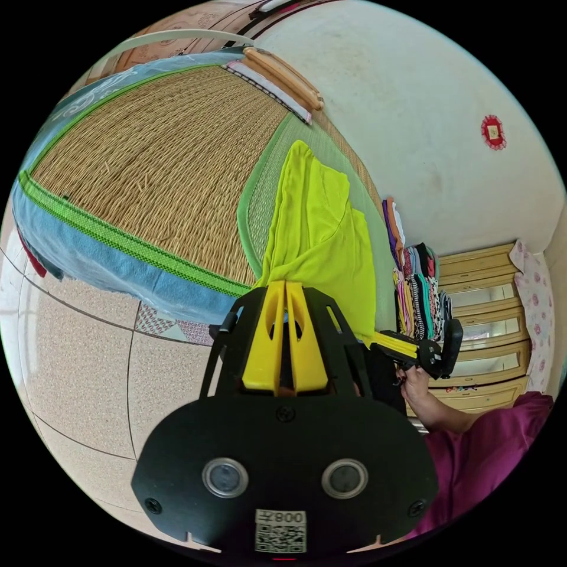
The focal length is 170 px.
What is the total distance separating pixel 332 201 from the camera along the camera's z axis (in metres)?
0.420

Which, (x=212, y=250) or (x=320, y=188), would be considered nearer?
(x=212, y=250)

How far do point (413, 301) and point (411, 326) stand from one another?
0.195 m

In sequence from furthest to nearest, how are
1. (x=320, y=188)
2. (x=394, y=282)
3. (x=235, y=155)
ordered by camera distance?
(x=394, y=282) → (x=320, y=188) → (x=235, y=155)

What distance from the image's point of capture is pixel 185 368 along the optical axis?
0.783m

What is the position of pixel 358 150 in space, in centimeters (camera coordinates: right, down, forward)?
(61.5, -115.8, 102.7)

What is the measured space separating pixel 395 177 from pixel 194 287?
1.812m

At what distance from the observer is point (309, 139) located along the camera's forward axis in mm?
521

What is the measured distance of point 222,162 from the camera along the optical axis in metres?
0.238

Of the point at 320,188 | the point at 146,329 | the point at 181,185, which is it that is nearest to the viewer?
the point at 181,185

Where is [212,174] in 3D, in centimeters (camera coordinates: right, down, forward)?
(-12.2, -18.8, 22.1)

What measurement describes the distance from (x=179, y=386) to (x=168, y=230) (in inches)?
38.17

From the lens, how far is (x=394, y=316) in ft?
3.390

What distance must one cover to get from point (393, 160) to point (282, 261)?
1587 millimetres

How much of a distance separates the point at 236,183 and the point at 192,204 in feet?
0.333

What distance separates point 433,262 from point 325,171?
212.8cm

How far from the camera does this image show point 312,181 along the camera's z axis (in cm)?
37.9

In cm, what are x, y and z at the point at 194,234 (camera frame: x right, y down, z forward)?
(-12.3, -7.1, 19.5)

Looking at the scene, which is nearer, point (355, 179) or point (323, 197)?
point (323, 197)

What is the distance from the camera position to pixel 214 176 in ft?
0.738

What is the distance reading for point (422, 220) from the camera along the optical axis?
148.1 centimetres

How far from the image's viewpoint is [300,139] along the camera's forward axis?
0.464m

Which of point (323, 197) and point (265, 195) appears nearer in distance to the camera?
point (265, 195)
